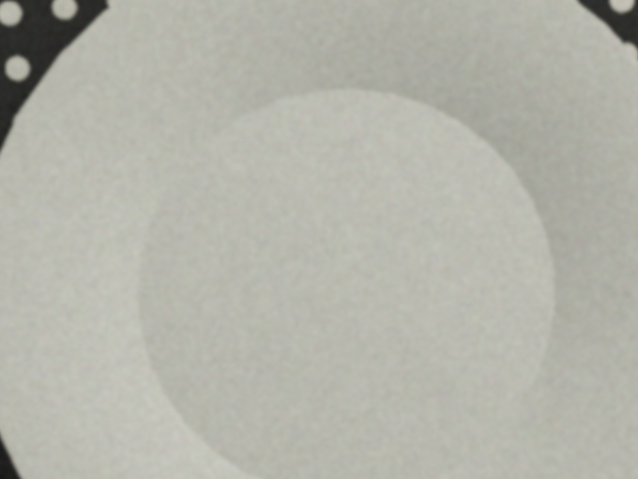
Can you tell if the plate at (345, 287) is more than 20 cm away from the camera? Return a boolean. True
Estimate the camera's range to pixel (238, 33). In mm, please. 297 mm
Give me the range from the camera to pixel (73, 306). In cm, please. 31.8 cm
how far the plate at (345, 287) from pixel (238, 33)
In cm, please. 10.1 cm
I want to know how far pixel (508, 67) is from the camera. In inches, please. 11.7 in
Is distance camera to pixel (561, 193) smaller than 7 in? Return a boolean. False
